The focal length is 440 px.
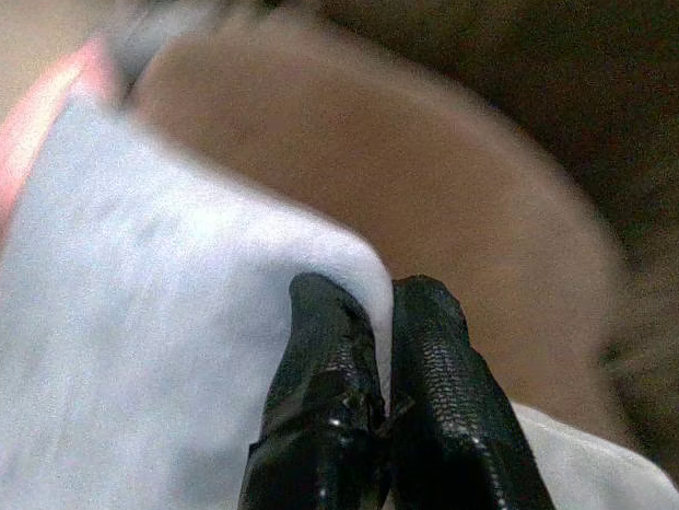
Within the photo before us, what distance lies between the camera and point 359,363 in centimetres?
6.4

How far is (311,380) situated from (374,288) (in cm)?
2.5

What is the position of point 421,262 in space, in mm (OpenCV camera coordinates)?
(55, 5, 297)

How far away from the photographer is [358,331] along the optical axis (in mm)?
71

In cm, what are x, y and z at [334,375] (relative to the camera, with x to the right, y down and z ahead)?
(-0.1, 1.7, 6.2)

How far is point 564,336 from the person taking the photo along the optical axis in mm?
312

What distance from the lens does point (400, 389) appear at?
6.7 centimetres

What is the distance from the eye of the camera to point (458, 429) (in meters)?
0.057

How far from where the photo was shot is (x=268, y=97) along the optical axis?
0.376m

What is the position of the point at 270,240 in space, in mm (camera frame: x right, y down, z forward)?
(-15, -3, 95)

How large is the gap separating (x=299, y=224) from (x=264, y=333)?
0.081 feet

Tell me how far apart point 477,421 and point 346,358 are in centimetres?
1.9

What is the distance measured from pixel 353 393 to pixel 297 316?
2.2cm

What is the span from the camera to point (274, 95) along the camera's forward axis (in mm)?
381

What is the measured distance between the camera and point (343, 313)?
2.94 inches

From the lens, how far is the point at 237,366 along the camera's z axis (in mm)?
99

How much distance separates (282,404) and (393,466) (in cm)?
1.8

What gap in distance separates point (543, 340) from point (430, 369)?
270 mm
